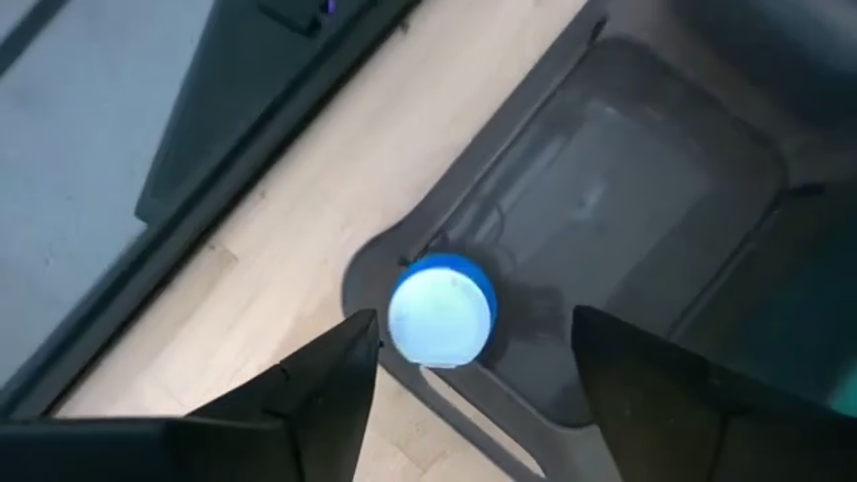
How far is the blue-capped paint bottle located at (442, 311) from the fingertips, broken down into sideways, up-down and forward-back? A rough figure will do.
left by 7 mm / up by 1 mm / forward by 3 mm
